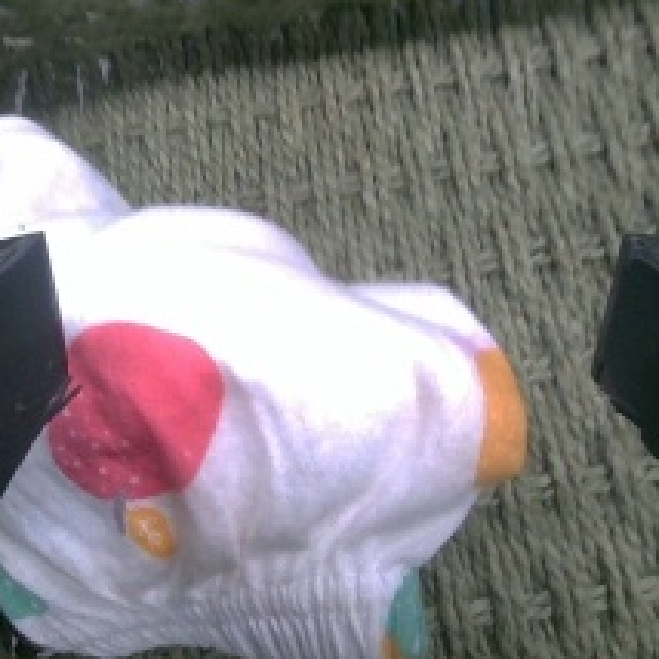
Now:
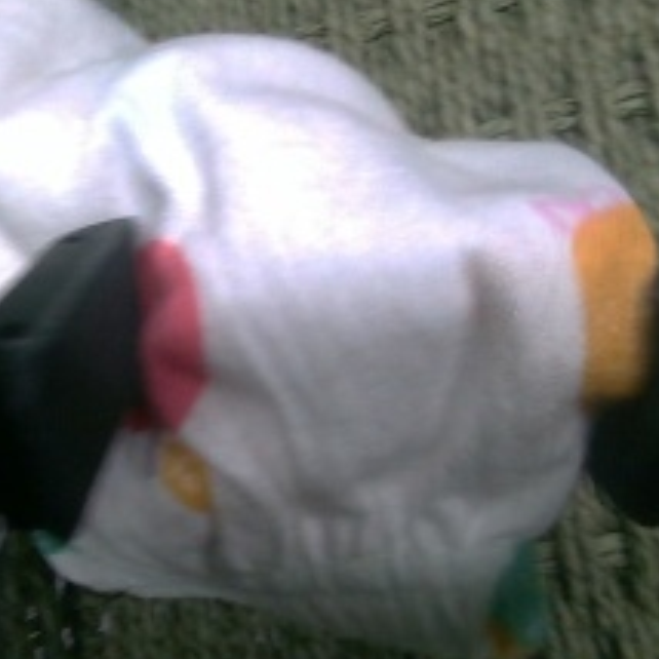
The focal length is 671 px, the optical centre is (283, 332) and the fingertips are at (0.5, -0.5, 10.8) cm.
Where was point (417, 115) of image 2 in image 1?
[333, 265]
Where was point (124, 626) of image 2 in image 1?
out of view
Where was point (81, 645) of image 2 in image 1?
out of view
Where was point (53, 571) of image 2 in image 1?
[15, 636]
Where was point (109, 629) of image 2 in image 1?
out of view
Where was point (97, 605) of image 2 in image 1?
out of view
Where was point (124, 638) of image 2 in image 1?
out of view
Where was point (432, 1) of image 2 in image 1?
[344, 181]
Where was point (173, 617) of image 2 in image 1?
out of view
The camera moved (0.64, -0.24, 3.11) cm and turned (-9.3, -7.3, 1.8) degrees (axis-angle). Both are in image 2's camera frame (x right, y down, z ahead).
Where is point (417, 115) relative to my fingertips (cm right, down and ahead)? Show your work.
In image 1: (333, 265)
Lens distortion: small
With the camera's turn undone = (333, 265) rotated by (9.3, 7.3, -1.8) degrees = (419, 147)
Parallax in y = 147 - 115 = 32 px
Pixels from centre = 147 - 332 = -185 px
Depth = (focal length × move down - pixels from centre × move ahead) / parallax = (671 × (-0.24) - (-185) × 3.11) / 32 = (-161.04 - (-575.35)) / 32 = 414.31 / 32 = 12.9 cm
Right of the camera = (x - centre x) × depth / focal length = (417 - 283) × 12.9 / 671 = 2.6 cm
Down from the camera = (y - centre y) × depth / focal length = (115 - 332) × 12.9 / 671 = -4.2 cm
Offset = (right, down, depth) - fingertips = (2.6, -4.2, 12.9) - (0.5, -0.5, 10.8) = (2.1, -3.7, 2.1) cm
Would closing now pinch that exact spot? no
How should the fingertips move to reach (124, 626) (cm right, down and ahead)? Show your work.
In image 1: out of view, so can't triangulate
Depth by eye ≈ 12.9 cm
Right of the camera = (x - centre x) × depth / focal length = (124 - 283) × 12.9 / 671 = -3.1 cm
Down from the camera = (y - centre y) × depth / focal length = (626 - 332) × 12.9 / 671 = 5.7 cm
Offset = (right, down, depth) - fingertips = (-3.1, 5.7, 12.9) - (0.5, -0.5, 10.8) = (-3.6, 6.2, 2.1) cm
Would closing now pinch that exact spot? no
